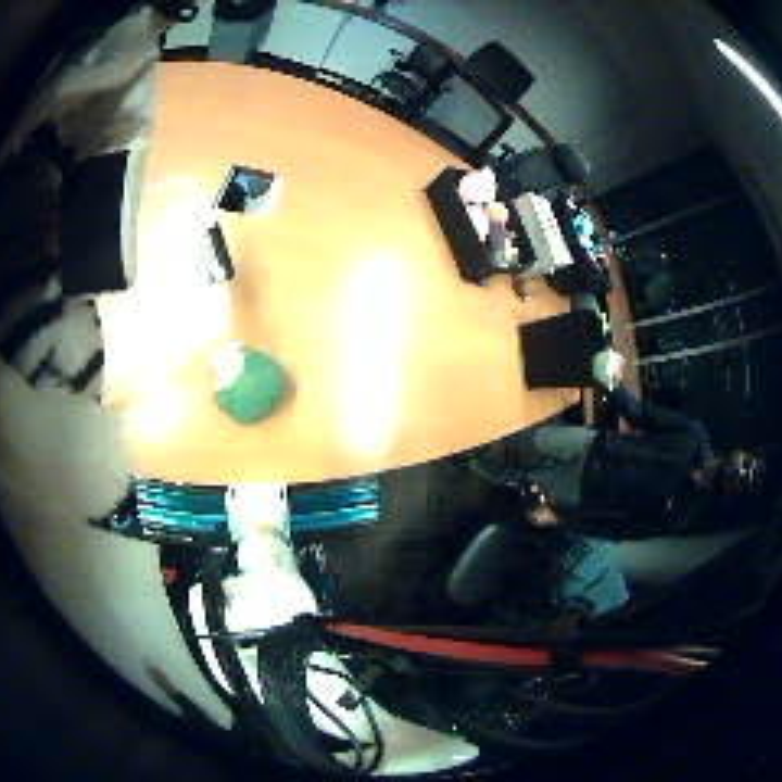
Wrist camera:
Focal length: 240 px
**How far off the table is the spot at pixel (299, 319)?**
0.0 in

